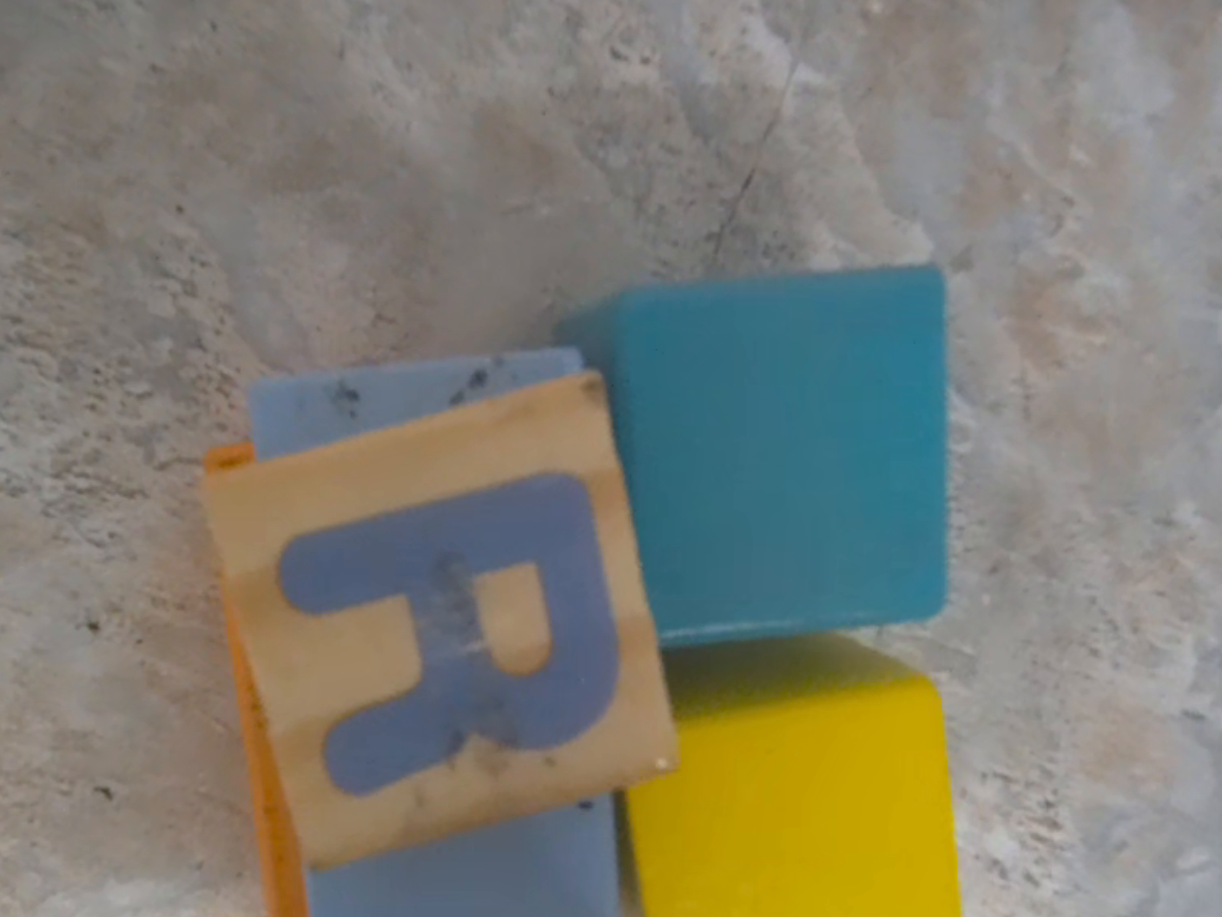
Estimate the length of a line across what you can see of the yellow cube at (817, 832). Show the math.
Actual span ~ 3.0 cm
Edges: (630, 852), (953, 818)
Span in pixels = sqrt((953 - 630)**2 + (852 - 818)**2) = 325 px
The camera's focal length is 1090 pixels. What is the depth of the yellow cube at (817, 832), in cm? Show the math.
Depth = focal length * actual span / span in pixels = 1090 * 3.0 / 325 = 10.1 cm
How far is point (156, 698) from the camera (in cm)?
12.5
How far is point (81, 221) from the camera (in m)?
0.116
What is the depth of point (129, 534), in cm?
12.2
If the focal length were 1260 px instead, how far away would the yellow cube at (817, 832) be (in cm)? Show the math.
Depth = focal length * actual span / span in pixels = 1260 * 3.0 / 325 = 11.6 cm
